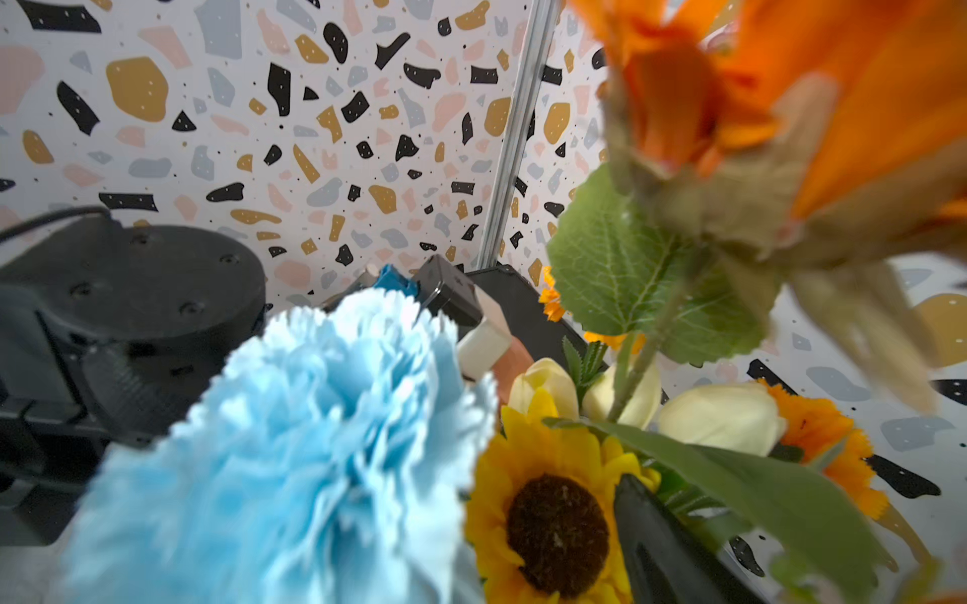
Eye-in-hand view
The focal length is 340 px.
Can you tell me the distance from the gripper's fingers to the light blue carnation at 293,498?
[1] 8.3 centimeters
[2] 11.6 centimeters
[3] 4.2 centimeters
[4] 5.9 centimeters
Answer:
[4] 5.9 centimeters
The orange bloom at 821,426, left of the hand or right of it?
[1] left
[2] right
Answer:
[2] right
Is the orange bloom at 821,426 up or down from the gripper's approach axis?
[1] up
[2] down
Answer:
[2] down
